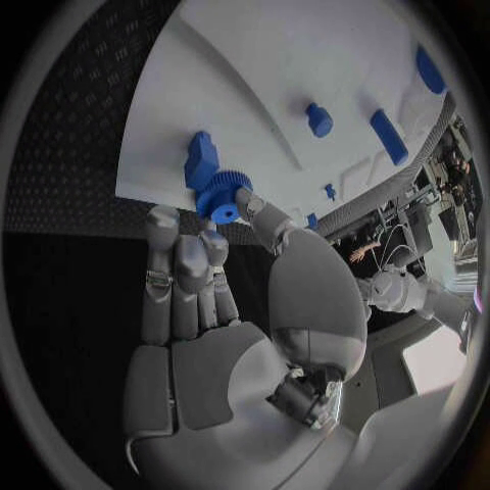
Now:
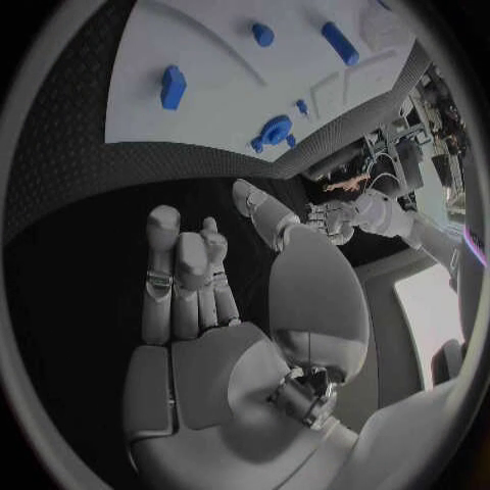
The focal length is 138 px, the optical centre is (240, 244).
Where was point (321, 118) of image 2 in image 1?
[344, 200]
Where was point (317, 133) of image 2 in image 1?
[337, 211]
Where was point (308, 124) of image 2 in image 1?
[332, 205]
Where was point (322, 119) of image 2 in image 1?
[344, 200]
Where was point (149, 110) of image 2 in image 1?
[170, 175]
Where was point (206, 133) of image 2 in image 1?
hidden
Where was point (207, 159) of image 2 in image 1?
[226, 231]
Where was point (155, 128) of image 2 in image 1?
[175, 194]
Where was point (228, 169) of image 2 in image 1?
[245, 240]
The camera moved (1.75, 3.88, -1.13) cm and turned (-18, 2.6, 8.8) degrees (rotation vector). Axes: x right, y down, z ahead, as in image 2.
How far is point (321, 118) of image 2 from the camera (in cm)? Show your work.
Same point in image 1: (344, 200)
Lens distortion: too large to triangulate
Depth by eye ≈ 23.0 cm
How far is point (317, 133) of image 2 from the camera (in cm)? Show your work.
Same point in image 1: (337, 211)
Lens distortion: too large to triangulate
Depth by eye ≈ 30.6 cm
